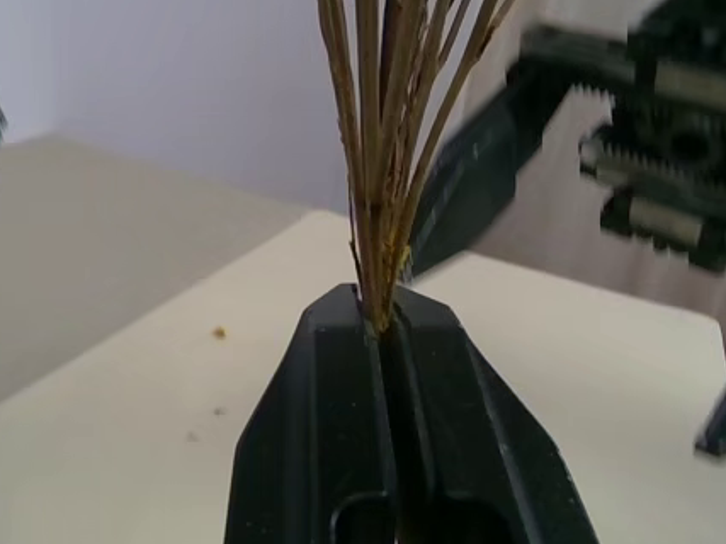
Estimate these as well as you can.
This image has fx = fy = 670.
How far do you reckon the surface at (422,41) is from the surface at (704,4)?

Roughly 11.9 centimetres.

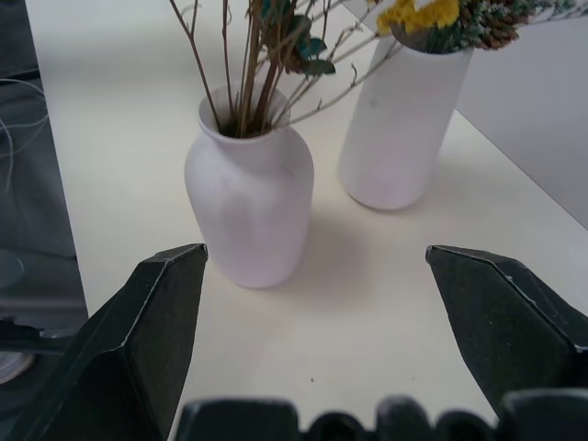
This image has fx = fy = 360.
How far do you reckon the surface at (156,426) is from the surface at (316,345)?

Roughly 20.7 centimetres.

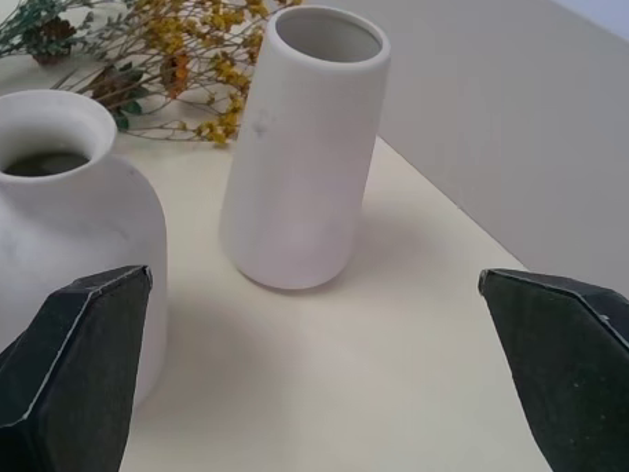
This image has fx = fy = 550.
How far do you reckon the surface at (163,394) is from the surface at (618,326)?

Roughly 22.6 centimetres.

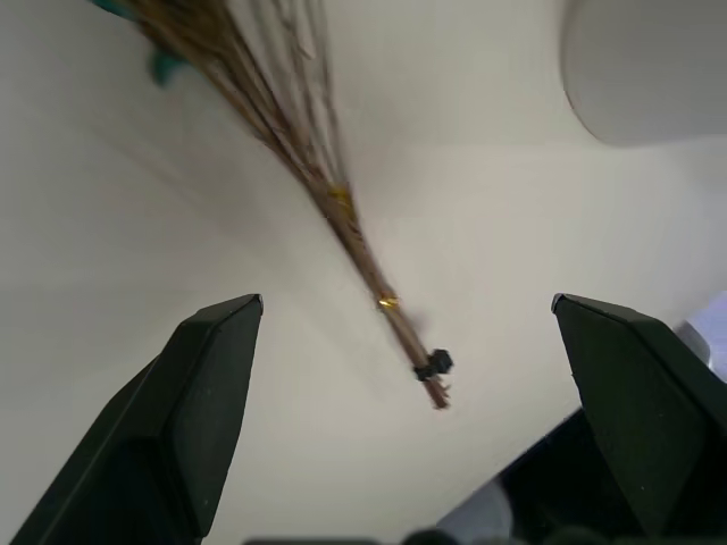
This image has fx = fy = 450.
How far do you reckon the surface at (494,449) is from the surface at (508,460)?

Roughly 1.2 centimetres.

